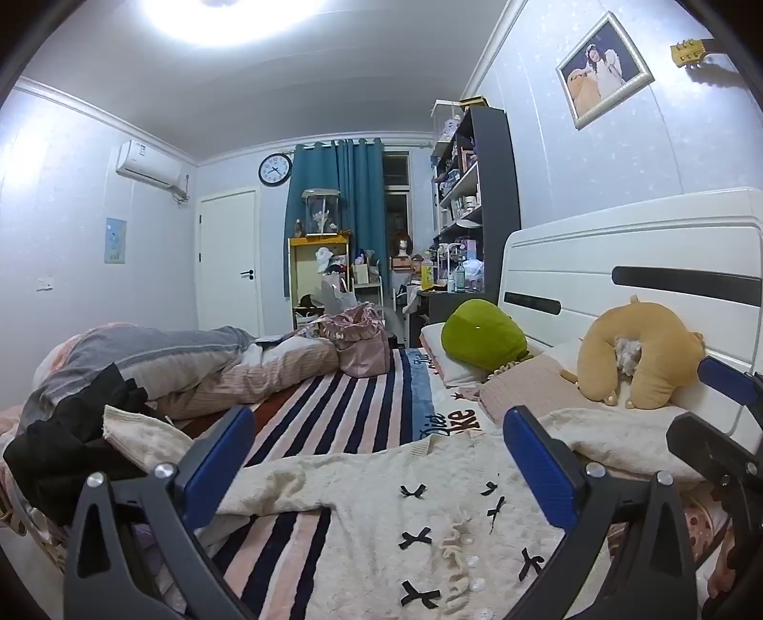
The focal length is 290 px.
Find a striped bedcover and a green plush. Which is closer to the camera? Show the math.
Striped bedcover: at (268, 560), depth ≈ 30.3 cm
Green plush: at (480, 336), depth ≈ 96.7 cm
Comparison: 30.3 < 96.7
Answer: striped bedcover
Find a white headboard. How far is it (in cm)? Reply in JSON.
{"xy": [562, 267], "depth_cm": 98.5}
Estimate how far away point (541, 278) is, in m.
1.158
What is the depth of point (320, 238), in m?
2.961
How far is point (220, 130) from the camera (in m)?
2.400
